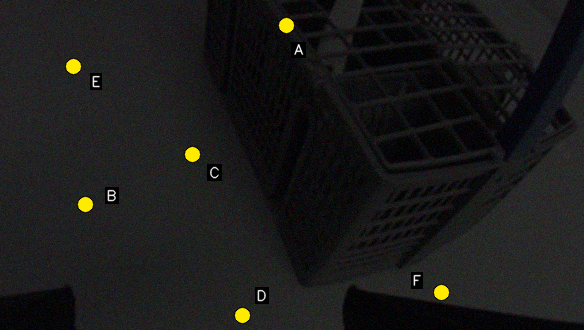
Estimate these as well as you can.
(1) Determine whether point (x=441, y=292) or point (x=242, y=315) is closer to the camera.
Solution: Point (x=242, y=315)
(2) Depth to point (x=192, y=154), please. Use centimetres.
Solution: 28.7 cm
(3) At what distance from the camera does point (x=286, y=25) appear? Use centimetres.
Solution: 20.1 cm
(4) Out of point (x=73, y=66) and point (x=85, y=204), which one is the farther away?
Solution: Point (x=73, y=66)
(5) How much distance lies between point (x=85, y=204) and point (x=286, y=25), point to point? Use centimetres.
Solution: 16.1 cm
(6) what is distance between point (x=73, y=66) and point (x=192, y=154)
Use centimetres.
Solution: 13.4 cm
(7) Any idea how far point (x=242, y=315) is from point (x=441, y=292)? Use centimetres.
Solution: 13.1 cm
